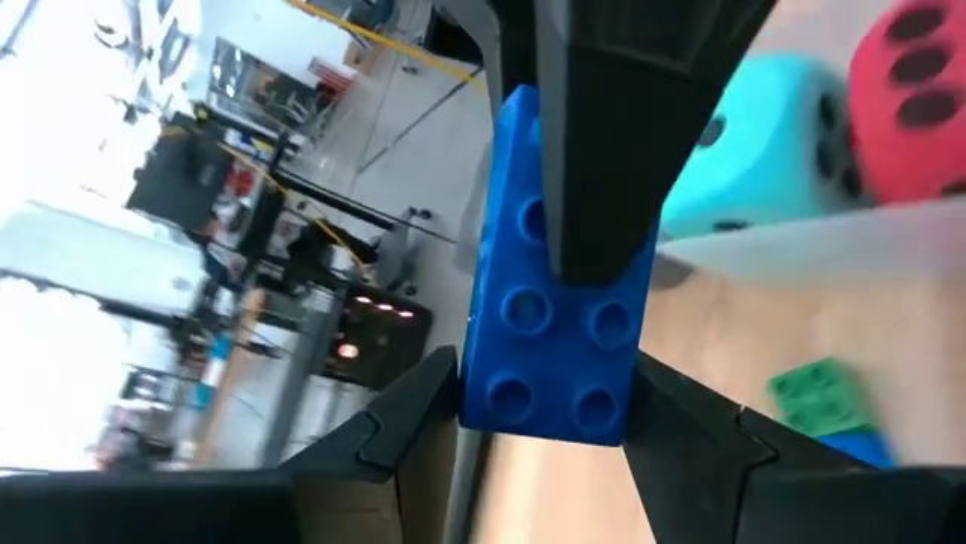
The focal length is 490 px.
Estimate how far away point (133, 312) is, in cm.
362.3
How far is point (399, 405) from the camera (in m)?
0.076
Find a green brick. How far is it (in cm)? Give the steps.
Pixel: (817, 392)
Opposite edges: (808, 364), (830, 432)
Size in the image = sqrt((830 - 808)**2 + (432 - 364)**2) = 71 px
Physical size ~ 3.4 cm
Depth = focal length * physical size / size in the image = 490 * 3.4 / 71 = 23.5 cm
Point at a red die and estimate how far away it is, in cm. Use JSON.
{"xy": [907, 74], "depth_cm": 17.8}
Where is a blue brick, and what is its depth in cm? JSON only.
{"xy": [551, 333], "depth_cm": 8.9}
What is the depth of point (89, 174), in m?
3.591
